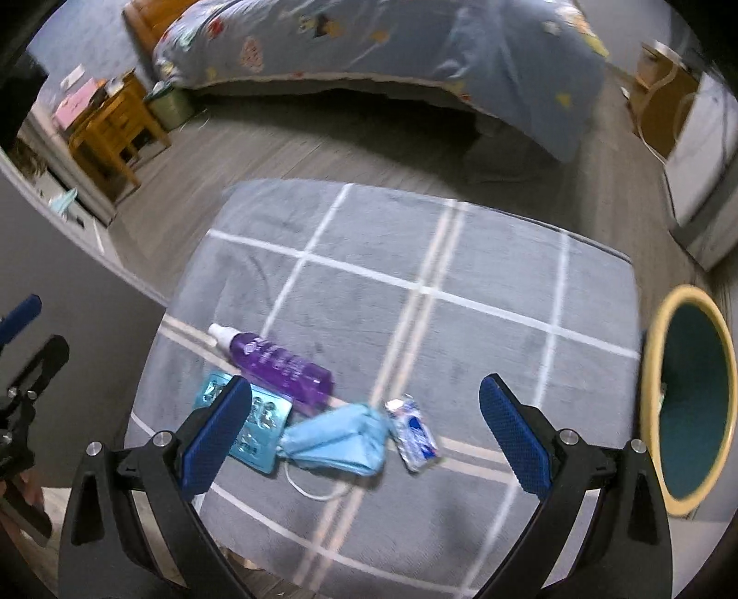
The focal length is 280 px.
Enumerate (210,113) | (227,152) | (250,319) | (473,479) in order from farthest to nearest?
(210,113)
(227,152)
(250,319)
(473,479)

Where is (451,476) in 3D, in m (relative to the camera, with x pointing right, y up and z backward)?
(0.066, -0.134, -0.181)

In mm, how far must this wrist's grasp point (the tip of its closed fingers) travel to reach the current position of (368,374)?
100

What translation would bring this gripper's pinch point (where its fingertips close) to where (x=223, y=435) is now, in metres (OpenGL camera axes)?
(-0.049, -0.009, 0.050)

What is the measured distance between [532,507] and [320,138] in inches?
36.01

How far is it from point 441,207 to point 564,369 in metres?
0.20

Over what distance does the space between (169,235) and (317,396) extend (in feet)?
2.54

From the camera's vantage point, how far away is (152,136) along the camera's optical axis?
3.723 feet

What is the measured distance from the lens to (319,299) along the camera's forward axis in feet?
0.85

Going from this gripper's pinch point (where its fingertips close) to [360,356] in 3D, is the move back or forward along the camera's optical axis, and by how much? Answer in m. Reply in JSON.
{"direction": "forward", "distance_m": 0.104}

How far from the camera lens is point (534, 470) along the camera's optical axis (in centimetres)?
6.1

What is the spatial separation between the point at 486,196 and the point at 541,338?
46.4 centimetres

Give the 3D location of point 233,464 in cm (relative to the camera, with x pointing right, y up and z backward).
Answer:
(-11.8, -14.5, -20.3)

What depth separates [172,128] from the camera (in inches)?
42.72

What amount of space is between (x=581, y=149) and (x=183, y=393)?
1.13 meters

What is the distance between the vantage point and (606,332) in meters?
0.20

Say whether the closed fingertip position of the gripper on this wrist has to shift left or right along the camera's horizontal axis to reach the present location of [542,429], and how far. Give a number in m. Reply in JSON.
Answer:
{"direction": "right", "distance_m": 0.054}

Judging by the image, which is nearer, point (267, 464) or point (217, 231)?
point (267, 464)

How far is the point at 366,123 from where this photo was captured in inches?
29.16

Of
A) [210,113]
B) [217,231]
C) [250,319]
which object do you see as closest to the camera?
[250,319]

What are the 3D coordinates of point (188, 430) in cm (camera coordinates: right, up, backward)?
(-5.4, -3.9, -6.8)

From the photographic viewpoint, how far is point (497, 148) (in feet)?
1.66

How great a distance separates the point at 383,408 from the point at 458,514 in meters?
0.11

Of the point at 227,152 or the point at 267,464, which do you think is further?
the point at 227,152

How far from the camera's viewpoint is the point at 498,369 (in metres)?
0.21

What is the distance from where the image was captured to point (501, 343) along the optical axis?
217 millimetres

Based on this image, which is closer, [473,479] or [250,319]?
[473,479]
